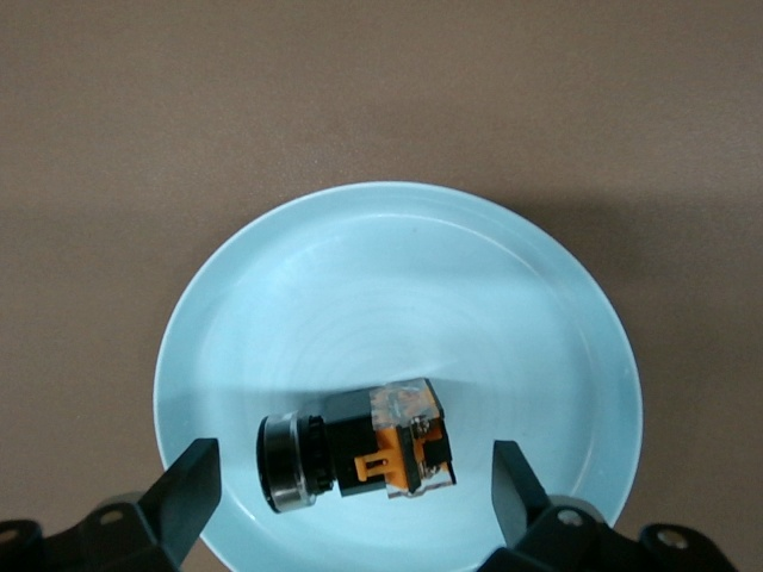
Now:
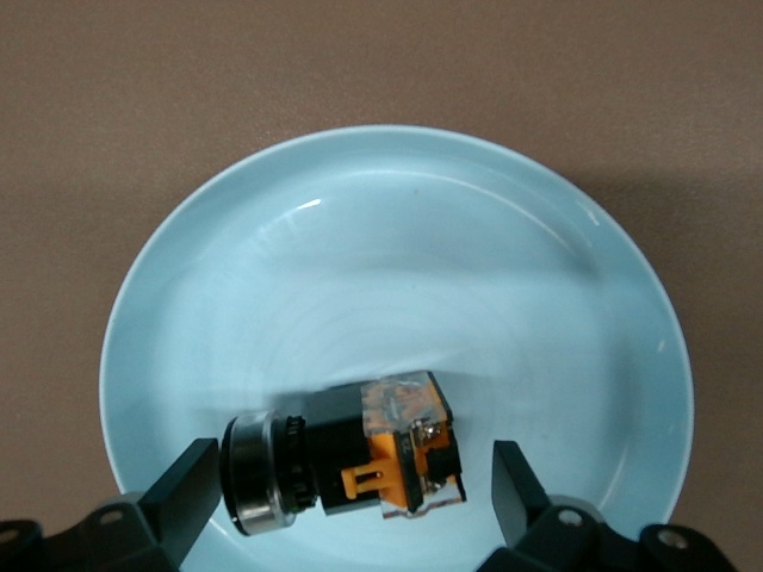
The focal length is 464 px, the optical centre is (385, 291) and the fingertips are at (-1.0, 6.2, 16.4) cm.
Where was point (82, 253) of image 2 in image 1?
[137, 280]
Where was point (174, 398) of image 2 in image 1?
[213, 399]
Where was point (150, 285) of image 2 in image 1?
[195, 309]
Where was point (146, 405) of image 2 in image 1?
[189, 406]
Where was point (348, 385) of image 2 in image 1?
[359, 390]
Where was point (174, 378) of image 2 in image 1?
[213, 383]
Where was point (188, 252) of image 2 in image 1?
[227, 280]
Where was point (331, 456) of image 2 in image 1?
[346, 445]
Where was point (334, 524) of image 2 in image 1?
[348, 504]
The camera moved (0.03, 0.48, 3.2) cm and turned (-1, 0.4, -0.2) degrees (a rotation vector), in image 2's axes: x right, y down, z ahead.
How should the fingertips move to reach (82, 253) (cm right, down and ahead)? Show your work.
In image 1: (137, 280)
Lens distortion: small
With the camera's turn undone = (137, 280) rotated by (1, -0.4, 0.2) degrees = (133, 271)
Shift in x = 133 - 82 = 51 px
Pixels from centre = 133 - 385 = -252 px
Depth = (focal length · move right - pixels from centre · move ahead) / shift = (464 · 0.03 - (-252) · 3.2) / 51 = (13.92 - (-806.4)) / 51 = 820.32 / 51 = 16.1 cm
Right of the camera = (x - centre x) · depth / focal length = (82 - 385) · 16.1 / 464 = -10.5 cm
Down from the camera = (y - centre y) · depth / focal length = (253 - 291) · 16.1 / 464 = -1.3 cm
Offset = (right, down, depth) - fingertips = (-10.5, -1.3, 16.1) - (-1.0, 6.2, 16.4) = (-9.5, -7.5, -0.3) cm
Would closing now pinch that exact spot? no
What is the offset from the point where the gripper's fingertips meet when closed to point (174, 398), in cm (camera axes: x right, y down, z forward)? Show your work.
In image 1: (213, 399)
Lens distortion: small
With the camera's turn undone = (213, 399) rotated by (1, -0.4, 0.2) degrees = (210, 390)
Shift in x = 210 - 174 = 36 px
Pixels from centre = 210 - 385 = -175 px
Depth = (focal length · move right - pixels from centre · move ahead) / shift = (464 · 0.03 - (-175) · 3.2) / 36 = (13.92 - (-560)) / 36 = 573.92 / 36 = 15.9 cm
Right of the camera = (x - centre x) · depth / focal length = (174 - 385) · 15.9 / 464 = -7.2 cm
Down from the camera = (y - centre y) · depth / focal length = (398 - 291) · 15.9 / 464 = 3.7 cm
Offset = (right, down, depth) - fingertips = (-7.2, 3.7, 15.9) - (-1.0, 6.2, 16.4) = (-6.2, -2.5, -0.5) cm
Would closing now pinch that exact spot? no
